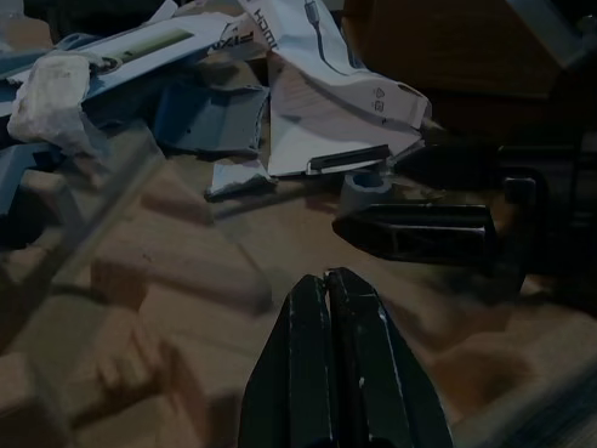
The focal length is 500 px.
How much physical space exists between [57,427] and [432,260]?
0.17m

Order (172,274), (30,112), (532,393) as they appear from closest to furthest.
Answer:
1. (532,393)
2. (172,274)
3. (30,112)

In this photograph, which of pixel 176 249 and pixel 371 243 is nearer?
pixel 176 249

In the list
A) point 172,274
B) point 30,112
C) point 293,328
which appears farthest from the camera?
point 30,112

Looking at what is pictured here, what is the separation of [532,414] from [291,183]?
186mm

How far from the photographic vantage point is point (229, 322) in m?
0.20

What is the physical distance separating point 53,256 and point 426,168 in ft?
0.64

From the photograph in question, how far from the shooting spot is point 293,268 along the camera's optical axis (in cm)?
25.1

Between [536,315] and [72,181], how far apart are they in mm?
238

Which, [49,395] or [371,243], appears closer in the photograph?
[49,395]

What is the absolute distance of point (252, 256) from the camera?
0.845 ft

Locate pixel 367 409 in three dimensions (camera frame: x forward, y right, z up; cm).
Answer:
(6.6, 0.9, -2.5)

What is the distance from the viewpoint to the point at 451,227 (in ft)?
0.74

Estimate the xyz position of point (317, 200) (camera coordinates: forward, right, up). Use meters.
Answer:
(0.302, 0.013, 0.015)

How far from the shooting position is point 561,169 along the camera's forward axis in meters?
0.21

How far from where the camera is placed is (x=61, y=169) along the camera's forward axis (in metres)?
0.26

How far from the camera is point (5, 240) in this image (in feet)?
0.71

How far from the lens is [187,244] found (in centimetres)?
22.1

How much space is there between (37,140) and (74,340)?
0.376ft

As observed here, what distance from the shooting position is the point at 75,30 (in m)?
0.35

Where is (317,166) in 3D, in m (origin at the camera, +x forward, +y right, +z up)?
(0.297, 0.013, 0.035)

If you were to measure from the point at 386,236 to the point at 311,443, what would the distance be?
0.19m
